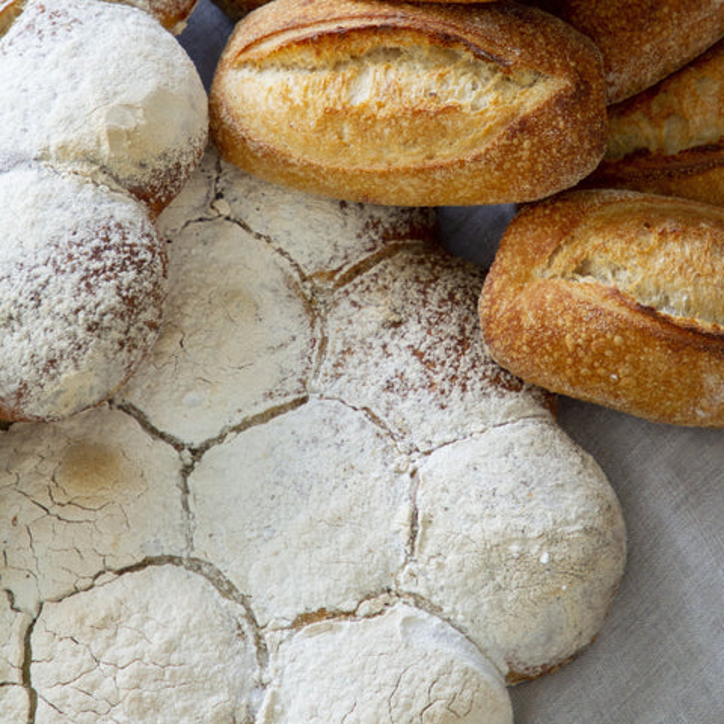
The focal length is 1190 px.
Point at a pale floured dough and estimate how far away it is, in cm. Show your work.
Location: (518, 543)
Opposite edges: (490, 432), (548, 667)
Apparent size = sqrt((548 - 490)^2 + (667 - 432)^2) = 242 px
Real size: about 8.0 cm
Distance = focal length * real size / apparent size = 1190 * 8.0 / 242 = 39.3 cm
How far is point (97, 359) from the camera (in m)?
0.36
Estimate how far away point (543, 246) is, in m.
0.39
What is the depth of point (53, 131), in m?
0.37
